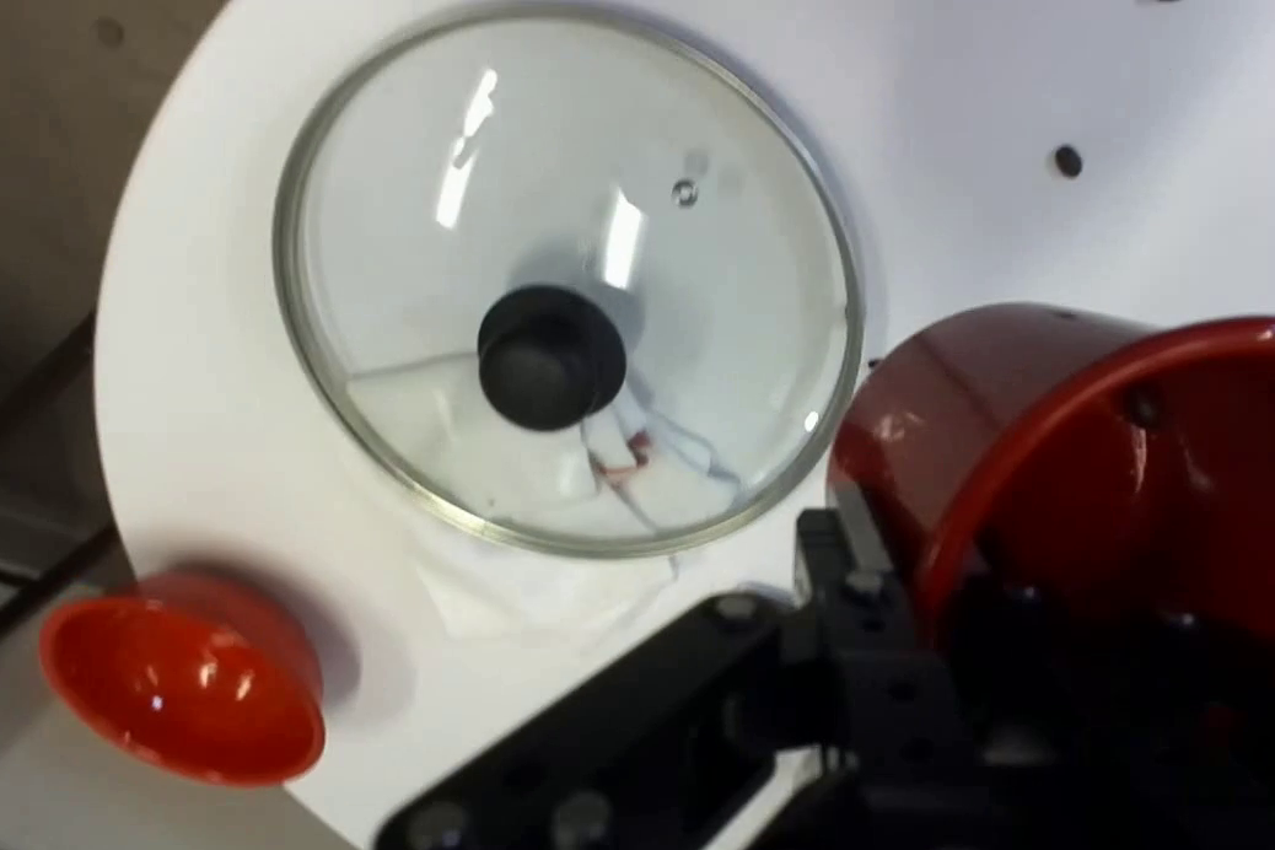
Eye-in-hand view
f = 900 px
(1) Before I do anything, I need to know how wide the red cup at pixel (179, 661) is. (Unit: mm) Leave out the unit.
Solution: 151
